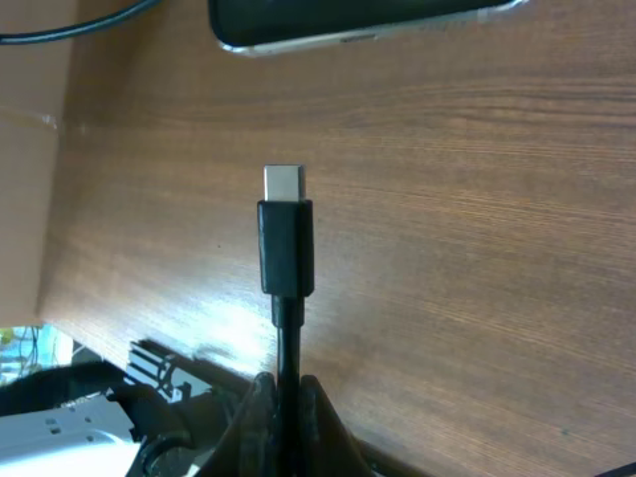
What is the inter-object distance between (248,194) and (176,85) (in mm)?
228

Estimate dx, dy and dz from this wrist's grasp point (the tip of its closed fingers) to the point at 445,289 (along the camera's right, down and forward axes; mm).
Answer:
(119, 11, 296)

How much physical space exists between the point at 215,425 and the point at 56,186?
610 millimetres

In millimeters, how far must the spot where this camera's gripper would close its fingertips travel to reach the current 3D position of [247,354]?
439

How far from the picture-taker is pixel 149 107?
25.70 inches

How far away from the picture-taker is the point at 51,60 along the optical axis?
2.574ft

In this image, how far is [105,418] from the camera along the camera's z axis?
0.36 metres

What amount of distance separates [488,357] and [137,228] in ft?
1.71

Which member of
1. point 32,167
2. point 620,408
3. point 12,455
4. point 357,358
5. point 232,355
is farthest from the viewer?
point 32,167

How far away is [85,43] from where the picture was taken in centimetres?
77.7

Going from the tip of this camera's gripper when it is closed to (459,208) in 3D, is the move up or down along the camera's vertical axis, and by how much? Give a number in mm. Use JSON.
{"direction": "up", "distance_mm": 61}

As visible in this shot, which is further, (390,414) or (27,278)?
(27,278)

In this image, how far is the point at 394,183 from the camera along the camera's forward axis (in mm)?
424

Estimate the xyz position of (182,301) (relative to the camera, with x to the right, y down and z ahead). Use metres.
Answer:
(-0.187, 0.087, 0.582)

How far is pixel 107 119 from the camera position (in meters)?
0.72

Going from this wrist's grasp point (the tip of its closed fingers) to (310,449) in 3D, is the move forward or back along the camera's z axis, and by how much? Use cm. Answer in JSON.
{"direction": "back", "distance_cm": 3.3}

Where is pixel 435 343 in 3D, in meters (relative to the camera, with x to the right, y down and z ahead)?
(0.105, 0.095, 0.393)

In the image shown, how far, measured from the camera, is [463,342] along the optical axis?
38.1cm

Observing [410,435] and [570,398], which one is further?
[410,435]

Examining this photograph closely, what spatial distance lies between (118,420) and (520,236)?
0.38 meters

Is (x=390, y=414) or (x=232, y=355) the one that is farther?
(x=232, y=355)

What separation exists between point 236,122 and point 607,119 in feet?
1.28

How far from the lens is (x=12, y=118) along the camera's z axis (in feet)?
2.45

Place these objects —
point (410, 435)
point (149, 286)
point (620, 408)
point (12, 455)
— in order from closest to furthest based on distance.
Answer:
1. point (12, 455)
2. point (620, 408)
3. point (410, 435)
4. point (149, 286)

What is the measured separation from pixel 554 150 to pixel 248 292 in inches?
13.63

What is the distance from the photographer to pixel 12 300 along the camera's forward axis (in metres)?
0.79

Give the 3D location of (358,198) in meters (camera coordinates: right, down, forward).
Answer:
(0.041, -0.041, 0.444)
